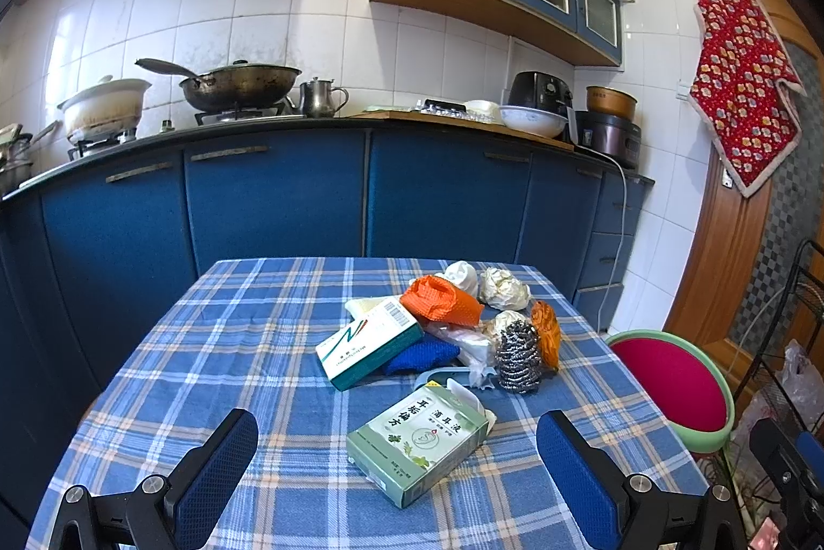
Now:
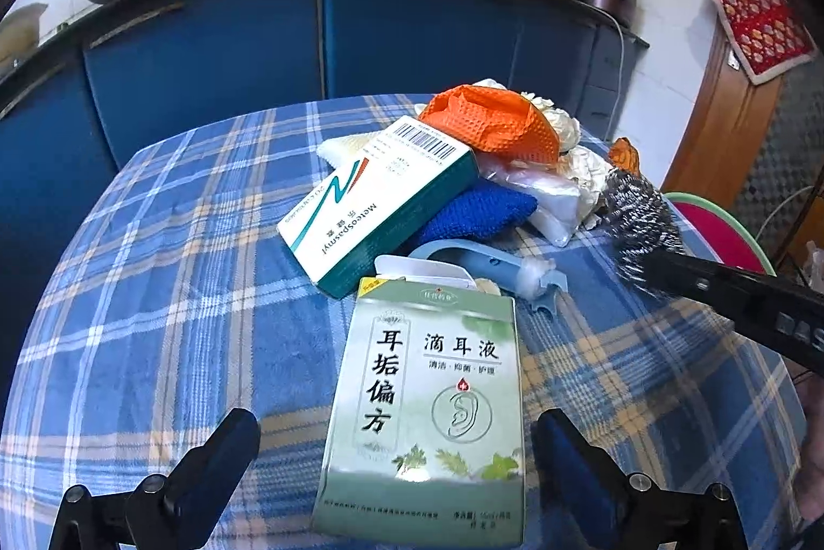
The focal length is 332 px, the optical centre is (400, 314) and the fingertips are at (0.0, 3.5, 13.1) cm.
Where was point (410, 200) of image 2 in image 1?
[382, 346]
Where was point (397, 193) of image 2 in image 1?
[376, 342]
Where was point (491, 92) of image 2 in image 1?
[441, 282]
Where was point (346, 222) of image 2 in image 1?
[350, 352]
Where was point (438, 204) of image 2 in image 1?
[399, 349]
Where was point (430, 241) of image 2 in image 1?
[392, 368]
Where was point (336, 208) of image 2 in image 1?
[346, 344]
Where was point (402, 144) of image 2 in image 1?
[385, 315]
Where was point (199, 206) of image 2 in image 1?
[269, 323]
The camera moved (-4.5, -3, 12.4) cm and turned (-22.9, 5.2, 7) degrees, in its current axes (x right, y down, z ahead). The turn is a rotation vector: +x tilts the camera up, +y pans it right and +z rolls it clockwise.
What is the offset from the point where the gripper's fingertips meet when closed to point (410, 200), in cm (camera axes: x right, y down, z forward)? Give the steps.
In image 1: (382, 346)
Lens distortion: small
Without the rotation = (382, 346) rotated by (22.9, -5.2, -7) degrees = (346, 214)
Shift in x = 346 − 410 = -64 px
Pixels from centre = 346 − 400 = -54 px
Depth = (focal length × move right − pixels from centre × move ahead) / shift = (332 × (-4.5) − (-54) × 12.4) / (-64) = (-1494 − (-669.6)) / (-64) = -824.4 / (-64) = 12.9 cm
Right of the camera ≈ 0.4 cm
Down from the camera ≈ -4.6 cm
From the fingertips = (right, down, depth) − fingertips = (0.4, -4.6, 12.9) − (0.0, 3.5, 13.1) = (0.4, -8.1, -0.2) cm
Between the fingers? no
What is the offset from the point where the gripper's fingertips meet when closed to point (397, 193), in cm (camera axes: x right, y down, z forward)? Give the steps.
In image 1: (376, 342)
Lens distortion: small
Without the rotation = (376, 342) rotated by (22.9, -5.2, -7) degrees = (339, 210)
Shift in x = 339 − 397 = -58 px
Pixels from centre = 339 − 400 = -61 px
Depth = (focal length × move right − pixels from centre × move ahead) / shift = (332 × (-4.5) − (-61) × 12.4) / (-58) = (-1494 − (-756.4)) / (-58) = -737.6 / (-58) = 12.7 cm
Right of the camera ≈ -0.1 cm
Down from the camera ≈ -4.9 cm
From the fingertips = (right, down, depth) − fingertips = (-0.1, -4.9, 12.7) − (0.0, 3.5, 13.1) = (-0.1, -8.4, -0.4) cm
Between the fingers? no
